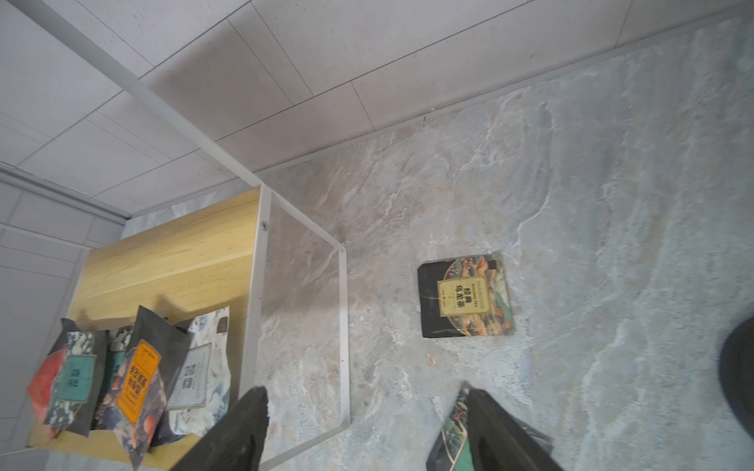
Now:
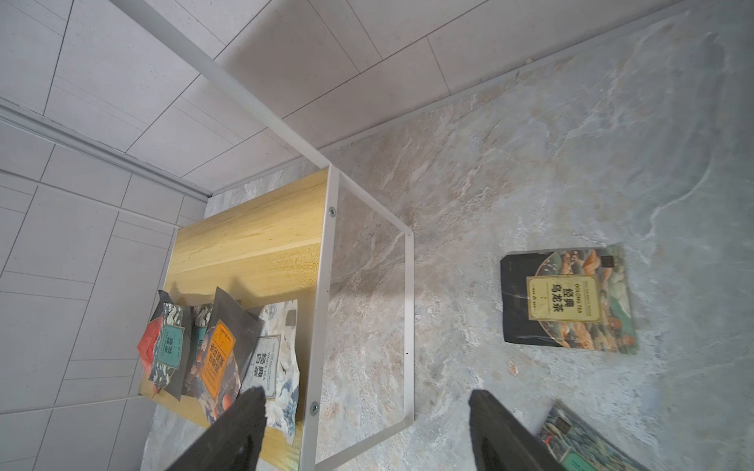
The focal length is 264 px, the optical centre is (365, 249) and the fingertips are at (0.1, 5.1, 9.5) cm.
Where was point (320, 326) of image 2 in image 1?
[252, 331]
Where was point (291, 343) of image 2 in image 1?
[223, 348]
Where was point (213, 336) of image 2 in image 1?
[134, 357]
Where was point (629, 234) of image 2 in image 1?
[505, 243]
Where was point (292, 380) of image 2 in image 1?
[223, 384]
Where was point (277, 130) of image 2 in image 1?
[210, 151]
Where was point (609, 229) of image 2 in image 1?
[492, 240]
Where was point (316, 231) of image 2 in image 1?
[249, 244]
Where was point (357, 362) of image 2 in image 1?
[296, 377]
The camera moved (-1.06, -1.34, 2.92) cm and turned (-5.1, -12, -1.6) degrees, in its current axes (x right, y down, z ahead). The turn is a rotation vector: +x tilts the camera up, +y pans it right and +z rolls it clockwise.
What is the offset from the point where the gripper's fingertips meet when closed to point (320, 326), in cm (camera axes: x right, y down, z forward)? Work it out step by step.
Same point in image 1: (252, 331)
Lens distortion: small
With the camera's turn undone = (252, 331) rotated by (5.1, 12, 1.6) degrees = (313, 299)
Disparity in y = 299 - 326 = -27 px
Pixels from centre = 299 - 249 = 50 px
Depth = (focal length * move down - pixels from centre * move ahead) / disparity = (264 * (-1.34) - 50 * 2.92) / (-27) = (-353.76 - 146) / (-27) = -499.76 / (-27) = 18.5 cm
Right of the camera ~ -3.1 cm
Down from the camera ~ 5.0 cm
From the fingertips = (right, down, depth) - fingertips = (-3.1, 5.0, 18.5) - (0.1, 5.1, 9.5) = (-3.2, -0.1, 9.0) cm
Between the fingers? no
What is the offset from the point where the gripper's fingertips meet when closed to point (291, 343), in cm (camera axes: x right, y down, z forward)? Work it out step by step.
Same point in image 1: (223, 348)
Lens distortion: small
With the camera's turn undone = (223, 348) rotated by (5.1, 12, 1.6) degrees = (289, 312)
Disparity in y = 312 - 343 = -31 px
Pixels from centre = 312 - 249 = 63 px
Depth = (focal length * move down - pixels from centre * move ahead) / disparity = (264 * (-1.34) - 63 * 2.92) / (-31) = (-353.76 - 183.96) / (-31) = -537.72 / (-31) = 17.3 cm
Right of the camera ~ -4.8 cm
Down from the camera ~ 5.7 cm
From the fingertips = (right, down, depth) - fingertips = (-4.8, 5.7, 17.3) - (0.1, 5.1, 9.5) = (-4.9, 0.6, 7.8) cm
Between the fingers? no
